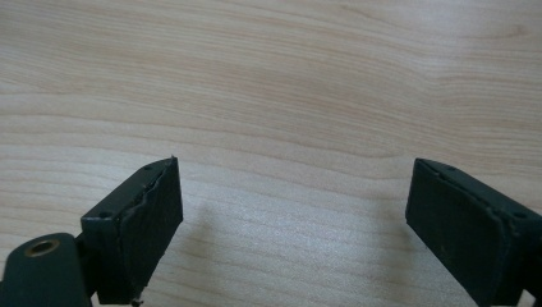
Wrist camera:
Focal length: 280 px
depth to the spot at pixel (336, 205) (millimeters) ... 115
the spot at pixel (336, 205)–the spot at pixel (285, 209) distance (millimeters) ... 21
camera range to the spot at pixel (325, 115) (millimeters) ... 134
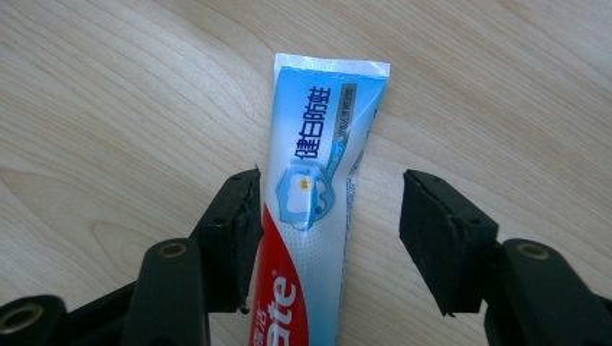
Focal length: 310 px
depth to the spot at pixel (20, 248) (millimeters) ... 157
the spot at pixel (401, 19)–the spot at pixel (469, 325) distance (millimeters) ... 168
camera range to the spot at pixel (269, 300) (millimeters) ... 129
